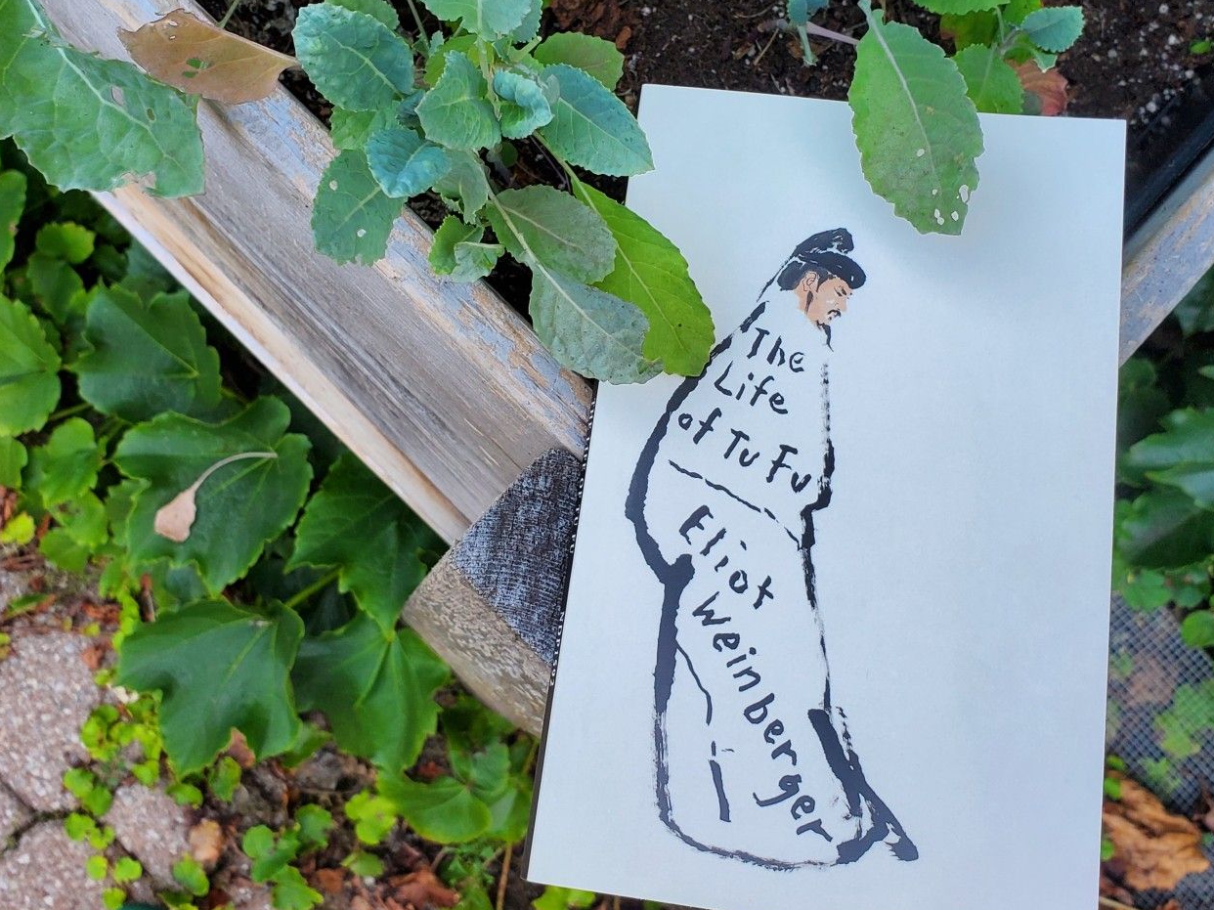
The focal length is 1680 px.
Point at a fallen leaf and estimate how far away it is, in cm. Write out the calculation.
Position in the image: (204, 57)
Endpoints: (120, 33), (277, 78)
Span in the image = √((277 − 120)² + (78 − 33)²) = 163 px
Physical span ≈ 4.3 cm
Distance from the camera = focal length × physical span / span in the image = 1680 × 4.3 / 163 = 44.3 cm
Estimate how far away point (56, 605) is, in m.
0.899
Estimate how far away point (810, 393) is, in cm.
50.1
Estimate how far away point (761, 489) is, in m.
0.498
